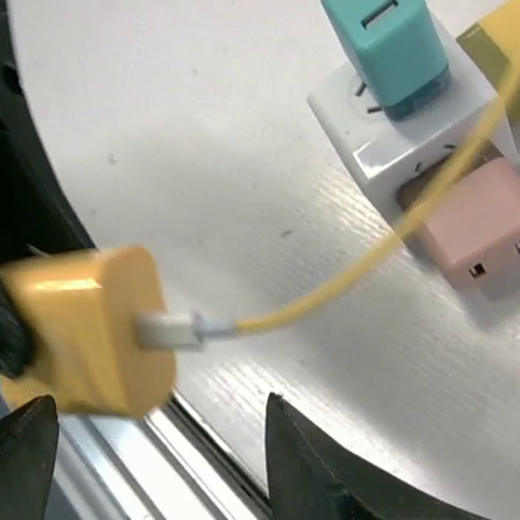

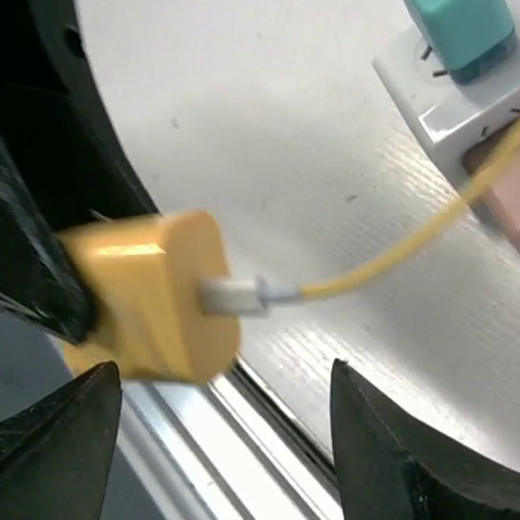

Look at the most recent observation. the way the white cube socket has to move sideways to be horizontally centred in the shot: left.
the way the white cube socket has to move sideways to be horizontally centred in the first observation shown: left.
